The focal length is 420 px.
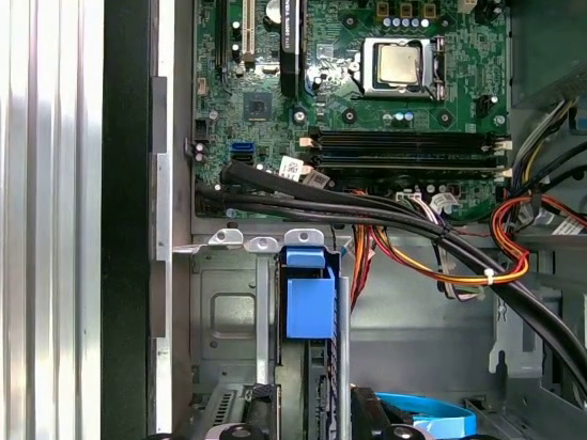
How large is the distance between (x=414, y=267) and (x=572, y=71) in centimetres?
16.5

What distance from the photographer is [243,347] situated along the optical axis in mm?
333

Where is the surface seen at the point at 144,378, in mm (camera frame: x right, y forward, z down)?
(-59, 164, 63)

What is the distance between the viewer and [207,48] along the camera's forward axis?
0.331m

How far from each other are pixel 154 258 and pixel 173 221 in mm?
18

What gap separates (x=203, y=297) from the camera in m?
0.334

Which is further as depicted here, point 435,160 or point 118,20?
point 435,160

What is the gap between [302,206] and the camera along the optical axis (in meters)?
0.257

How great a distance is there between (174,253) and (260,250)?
3.7 centimetres

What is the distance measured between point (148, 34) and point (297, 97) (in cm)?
16.6

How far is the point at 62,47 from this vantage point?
13.55 inches

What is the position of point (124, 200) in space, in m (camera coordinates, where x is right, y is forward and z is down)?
(-0.067, 0.167, -0.008)

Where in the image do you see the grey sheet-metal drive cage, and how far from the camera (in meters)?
[227, 315], 0.334 meters

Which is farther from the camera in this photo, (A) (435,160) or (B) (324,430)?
(A) (435,160)

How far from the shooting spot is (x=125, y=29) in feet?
0.558

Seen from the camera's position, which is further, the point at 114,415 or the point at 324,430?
the point at 324,430

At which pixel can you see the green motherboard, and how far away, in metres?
(376,112), 0.333 metres

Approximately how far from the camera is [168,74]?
0.178 metres

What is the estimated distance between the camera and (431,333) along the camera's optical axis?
34.2 centimetres
